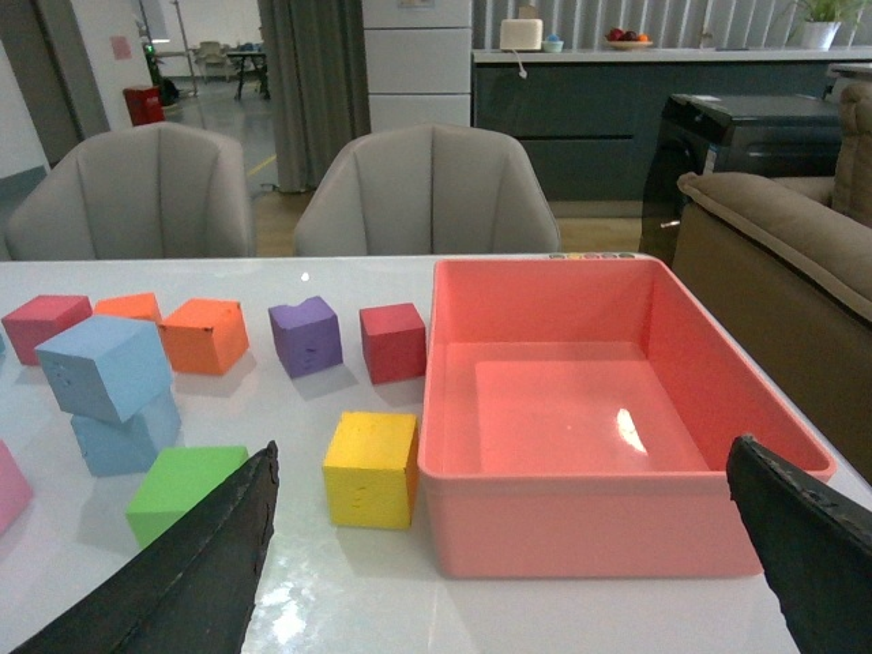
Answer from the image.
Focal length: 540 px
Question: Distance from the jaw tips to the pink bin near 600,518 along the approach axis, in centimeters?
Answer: About 15.4 cm.

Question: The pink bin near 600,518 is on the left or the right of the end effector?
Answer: Easy: right.

